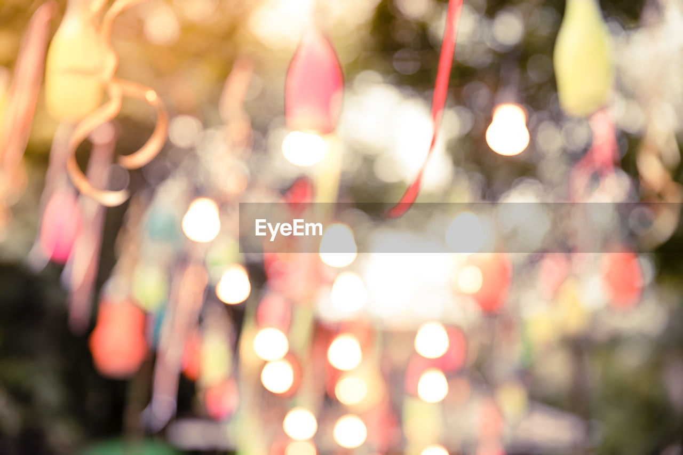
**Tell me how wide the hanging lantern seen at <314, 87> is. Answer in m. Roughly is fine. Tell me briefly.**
About 0.1 m across.

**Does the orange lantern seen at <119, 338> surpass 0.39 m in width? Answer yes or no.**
no

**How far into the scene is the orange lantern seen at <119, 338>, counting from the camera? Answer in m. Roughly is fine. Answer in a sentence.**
Its depth is about 2.1 m.

